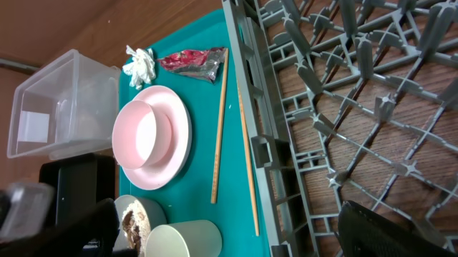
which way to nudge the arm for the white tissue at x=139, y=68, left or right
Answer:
Left.
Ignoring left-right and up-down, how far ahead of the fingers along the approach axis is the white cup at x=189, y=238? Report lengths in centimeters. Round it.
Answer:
Approximately 12 cm.
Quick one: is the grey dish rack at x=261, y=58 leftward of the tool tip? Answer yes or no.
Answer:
No.
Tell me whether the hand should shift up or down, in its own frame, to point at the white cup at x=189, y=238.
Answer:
Down.
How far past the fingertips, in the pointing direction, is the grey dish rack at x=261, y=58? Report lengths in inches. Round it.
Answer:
Approximately 9 in.
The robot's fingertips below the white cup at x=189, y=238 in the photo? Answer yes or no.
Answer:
No.
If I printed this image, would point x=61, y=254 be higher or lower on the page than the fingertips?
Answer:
Lower.
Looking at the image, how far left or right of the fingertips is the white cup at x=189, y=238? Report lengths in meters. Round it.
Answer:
0.04 m to the left.
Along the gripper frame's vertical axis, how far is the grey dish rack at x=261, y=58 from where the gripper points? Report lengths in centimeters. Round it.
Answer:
3 cm up.
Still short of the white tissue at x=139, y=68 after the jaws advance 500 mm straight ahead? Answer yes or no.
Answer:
No.
